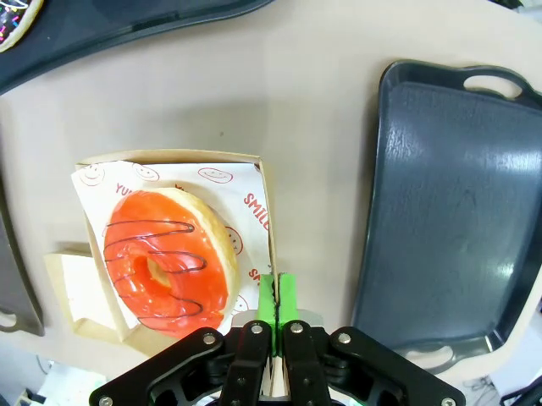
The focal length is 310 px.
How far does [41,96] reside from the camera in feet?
0.90

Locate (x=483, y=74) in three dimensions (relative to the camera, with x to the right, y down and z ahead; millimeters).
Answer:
(206, -135, 234)

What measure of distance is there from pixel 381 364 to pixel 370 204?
23.1 centimetres

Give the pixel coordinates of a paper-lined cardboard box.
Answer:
[266,204]

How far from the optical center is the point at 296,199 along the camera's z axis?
1.022 feet

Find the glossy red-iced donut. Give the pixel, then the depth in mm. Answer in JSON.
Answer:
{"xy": [164, 259], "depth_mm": 137}

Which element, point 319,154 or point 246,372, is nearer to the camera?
point 246,372

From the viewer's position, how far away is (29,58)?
254 mm

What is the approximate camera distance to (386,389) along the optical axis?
0.08 meters

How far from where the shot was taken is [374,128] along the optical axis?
0.28 metres

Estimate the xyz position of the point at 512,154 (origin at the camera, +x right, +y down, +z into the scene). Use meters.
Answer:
(0.282, -0.066, 0.284)

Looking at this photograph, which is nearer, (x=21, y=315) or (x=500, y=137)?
(x=500, y=137)

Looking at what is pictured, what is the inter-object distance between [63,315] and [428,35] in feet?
2.03

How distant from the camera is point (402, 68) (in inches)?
9.69

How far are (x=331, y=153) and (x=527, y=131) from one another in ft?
0.83

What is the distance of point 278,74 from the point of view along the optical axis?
266 millimetres

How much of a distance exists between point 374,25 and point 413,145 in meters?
0.12

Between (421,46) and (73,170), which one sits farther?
(73,170)

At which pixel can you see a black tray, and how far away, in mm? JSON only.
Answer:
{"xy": [456, 221], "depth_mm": 314}

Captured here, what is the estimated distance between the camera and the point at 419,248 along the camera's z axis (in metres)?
0.33
